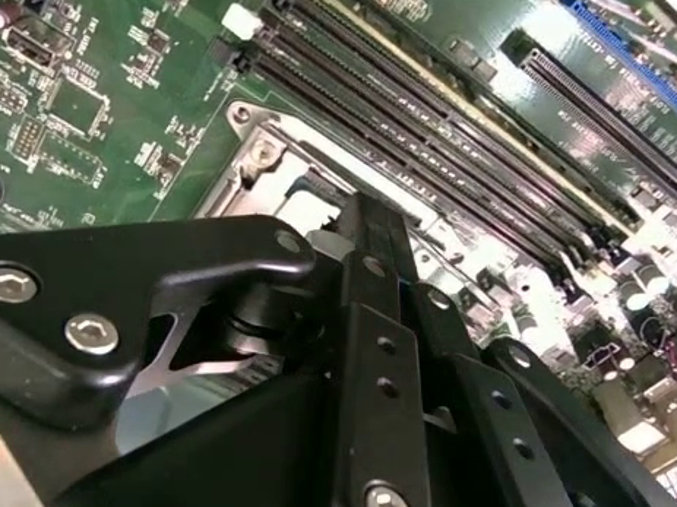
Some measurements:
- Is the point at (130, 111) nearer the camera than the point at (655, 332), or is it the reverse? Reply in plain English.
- I'd say the point at (130, 111).
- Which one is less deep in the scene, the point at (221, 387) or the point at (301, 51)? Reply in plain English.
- The point at (301, 51) is closest.
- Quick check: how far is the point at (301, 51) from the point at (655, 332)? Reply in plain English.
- ~166 mm
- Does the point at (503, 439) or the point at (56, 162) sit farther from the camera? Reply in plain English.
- The point at (56, 162), it's more distant.
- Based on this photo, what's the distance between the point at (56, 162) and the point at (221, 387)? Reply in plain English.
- Close to 116 mm.
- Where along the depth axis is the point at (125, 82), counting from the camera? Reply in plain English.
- The depth is 183 mm.
